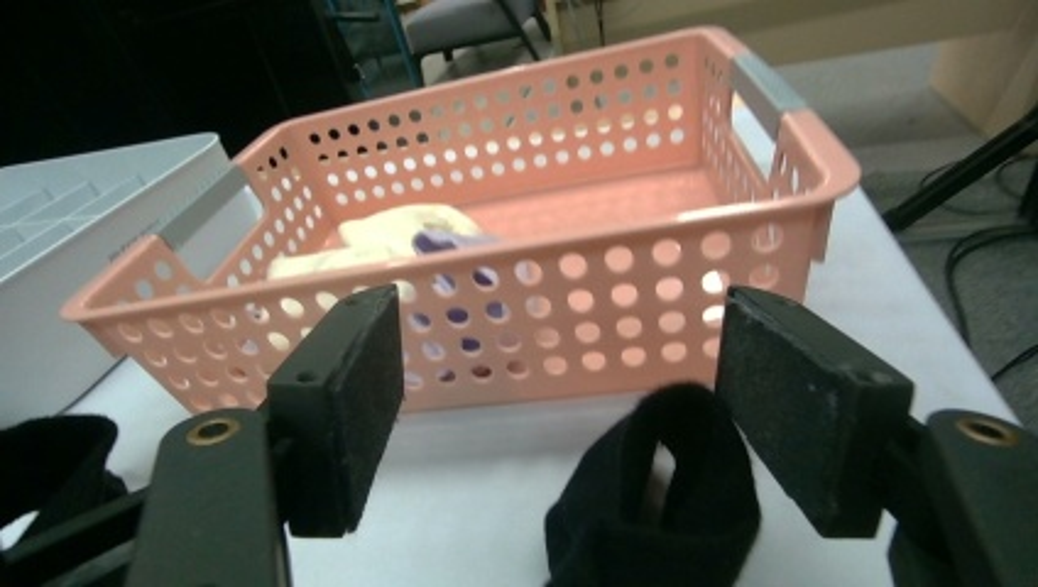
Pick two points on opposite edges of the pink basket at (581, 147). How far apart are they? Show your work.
Real span ≈ 28.4 cm
Edge pixels: (97, 337), (855, 171)
Apparent span = √((855 − 97)² + (337 − 171)²) = 776 px
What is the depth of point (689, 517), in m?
0.153
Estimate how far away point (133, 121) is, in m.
1.332
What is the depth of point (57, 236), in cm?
40.0
